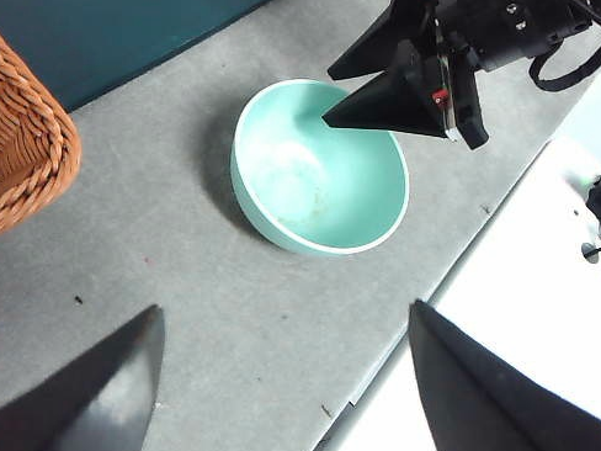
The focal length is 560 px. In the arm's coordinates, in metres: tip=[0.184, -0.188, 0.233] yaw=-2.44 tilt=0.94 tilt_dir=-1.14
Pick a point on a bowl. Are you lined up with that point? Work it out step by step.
Bowl: pixel (319, 178)
Going straight down, the gripper lands at: (155, 436)
Offset right in the image ≈ 0.097 m
Offset up in the image ≈ 0.173 m
Image right, in the arm's axes = (cos(yaw), sin(yaw)) = (cos(-2.44), sin(-2.44)) = (-0.764, -0.645)
Image up, in the arm's axes = (-sin(yaw), cos(yaw)) = (0.645, -0.764)
Move = offset right × image right + offset up × image up = 0.097 × (-0.764, -0.645) + 0.173 × (0.645, -0.764) = (0.037, -0.195) m
Goal = tip + move = (0.184, -0.188) + (0.037, -0.195) = (0.221, -0.383) m
Distance to move = √(0.037² + (-0.195)²) = 0.198 m
Lined up (within 0.02 m)? 0.198 ≥ 0.02, so no
